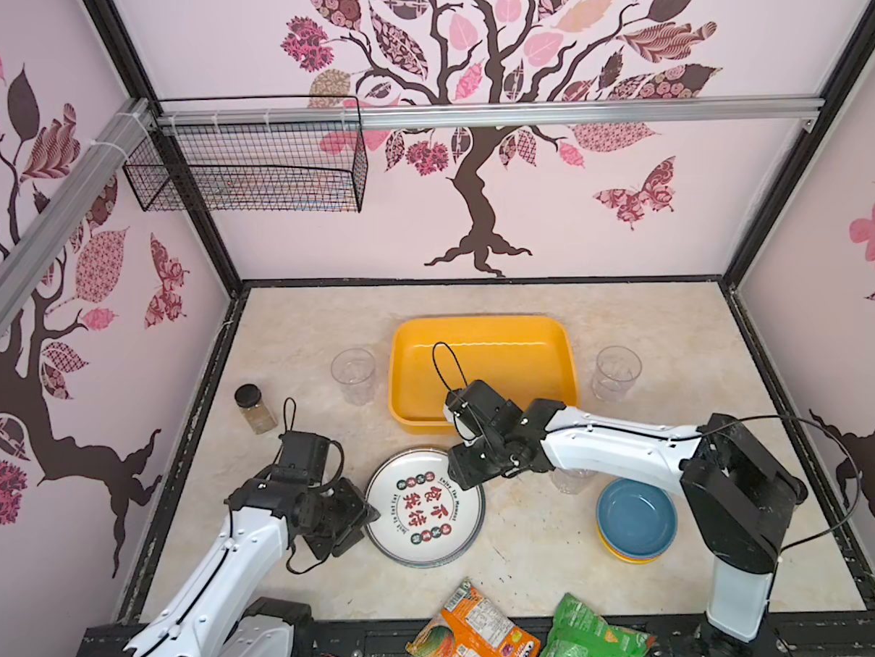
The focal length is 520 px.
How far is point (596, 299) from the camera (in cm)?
121.4
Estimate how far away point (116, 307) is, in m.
0.85
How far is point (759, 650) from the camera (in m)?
0.75
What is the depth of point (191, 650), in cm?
43.0
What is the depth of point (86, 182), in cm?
74.8
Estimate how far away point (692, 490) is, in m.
0.47
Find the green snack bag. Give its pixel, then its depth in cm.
(583, 650), 71.0 cm
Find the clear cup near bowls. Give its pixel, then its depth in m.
(571, 482), 0.889 m
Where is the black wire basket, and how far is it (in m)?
(294, 169), 0.812 m
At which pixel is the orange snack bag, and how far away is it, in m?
(478, 653), 0.736 m
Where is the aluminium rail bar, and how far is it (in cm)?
(124, 135), 82.9 cm
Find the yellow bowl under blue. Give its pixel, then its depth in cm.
(628, 560), 78.7 cm
